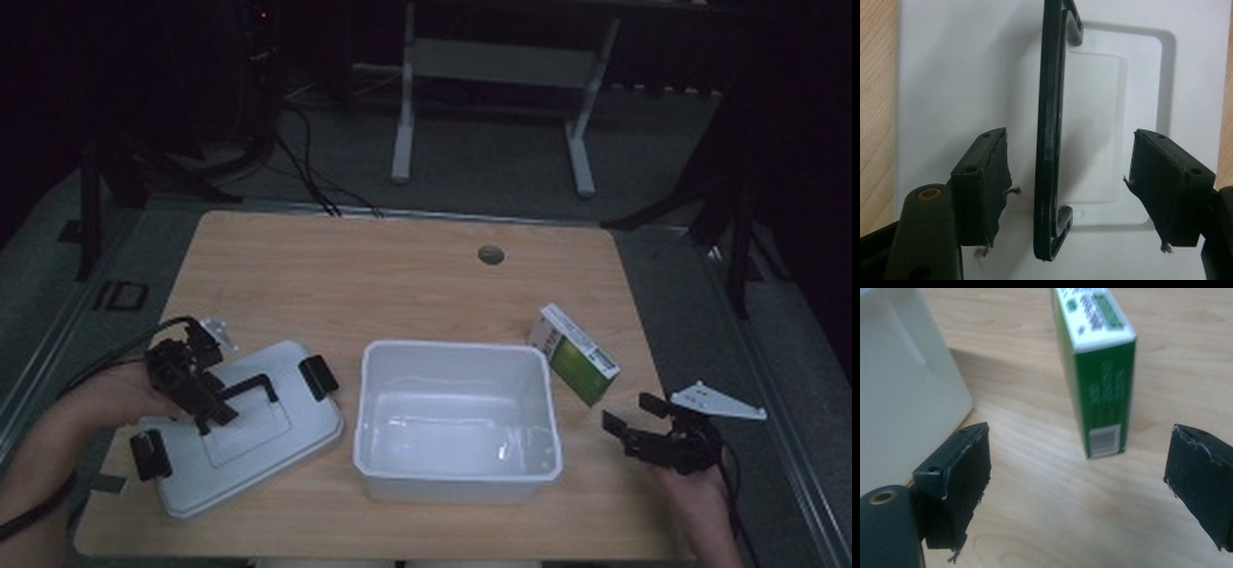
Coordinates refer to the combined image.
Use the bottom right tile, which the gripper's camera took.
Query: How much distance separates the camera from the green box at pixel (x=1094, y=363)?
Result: about 4.6 in
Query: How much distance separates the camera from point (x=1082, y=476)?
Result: about 6.8 in
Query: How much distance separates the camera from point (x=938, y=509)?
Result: about 2.7 in
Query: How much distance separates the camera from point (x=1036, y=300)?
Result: about 13.6 in
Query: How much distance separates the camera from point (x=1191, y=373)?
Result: about 8.5 in
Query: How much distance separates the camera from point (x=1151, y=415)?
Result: about 7.7 in
